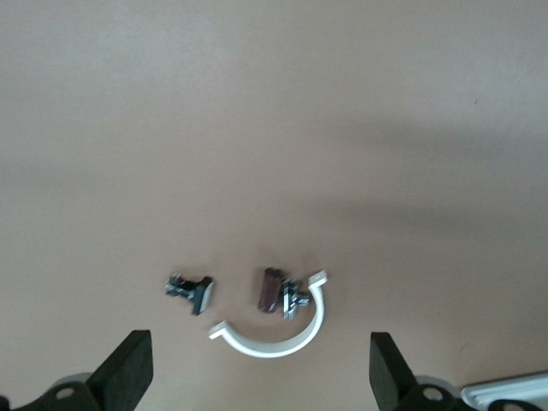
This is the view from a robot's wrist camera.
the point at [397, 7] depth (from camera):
437 mm
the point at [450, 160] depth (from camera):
490 mm
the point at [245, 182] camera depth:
508 mm
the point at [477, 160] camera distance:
489 mm
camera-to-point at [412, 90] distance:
465 mm
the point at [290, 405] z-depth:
624 mm
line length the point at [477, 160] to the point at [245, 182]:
315 mm
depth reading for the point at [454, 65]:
455 mm
